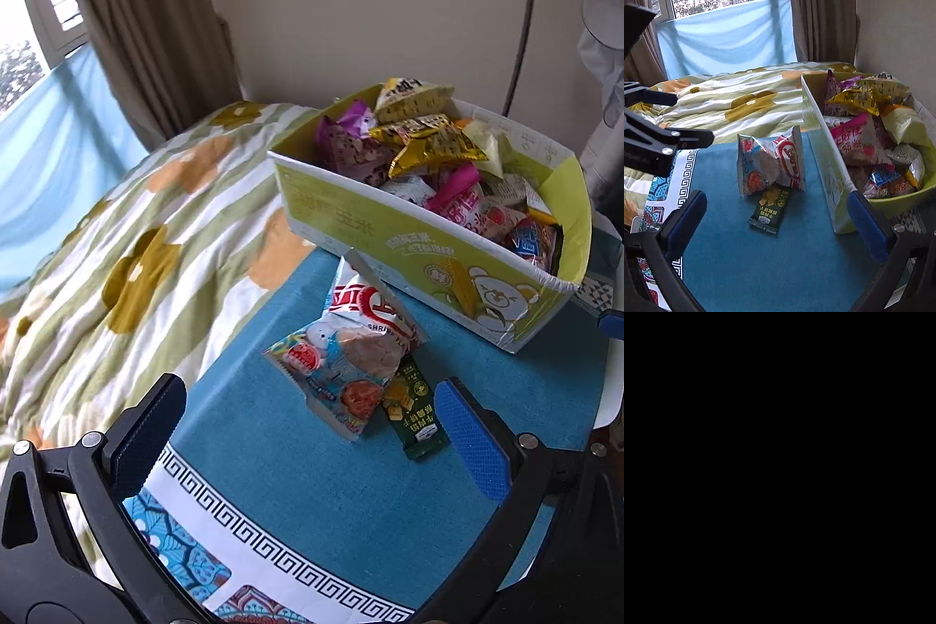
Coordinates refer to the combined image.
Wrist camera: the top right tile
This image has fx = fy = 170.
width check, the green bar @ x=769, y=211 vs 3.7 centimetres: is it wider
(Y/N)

Y

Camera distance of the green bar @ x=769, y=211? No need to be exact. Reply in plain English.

Maybe 27 centimetres.

